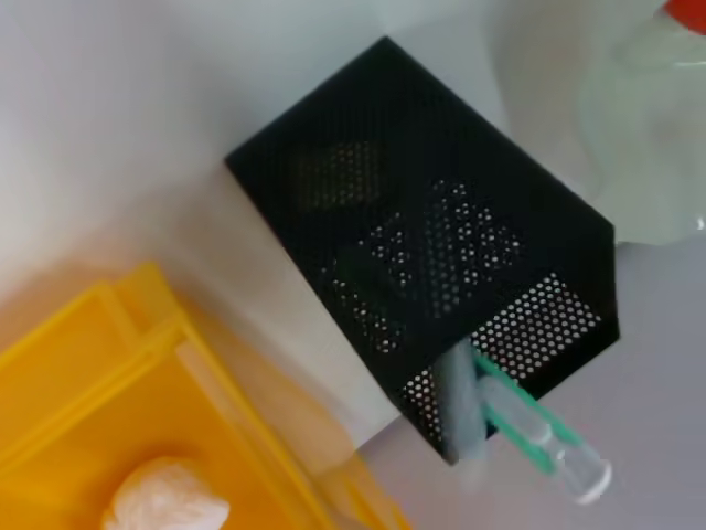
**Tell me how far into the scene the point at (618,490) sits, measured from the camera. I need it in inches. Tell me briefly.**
In this image, the depth of the point at (618,490) is roughly 14.5 inches.

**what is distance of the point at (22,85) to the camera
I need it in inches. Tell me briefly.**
Seen from the camera, the point at (22,85) lies at a depth of 7.1 inches.

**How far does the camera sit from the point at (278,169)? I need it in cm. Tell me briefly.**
The z-distance from the camera to the point at (278,169) is 22.0 centimeters.

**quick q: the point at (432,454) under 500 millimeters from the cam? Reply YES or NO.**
YES

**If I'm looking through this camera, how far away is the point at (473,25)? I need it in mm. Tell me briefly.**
The point at (473,25) appears at a camera distance of 252 millimeters.

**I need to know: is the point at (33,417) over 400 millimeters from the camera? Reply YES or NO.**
NO

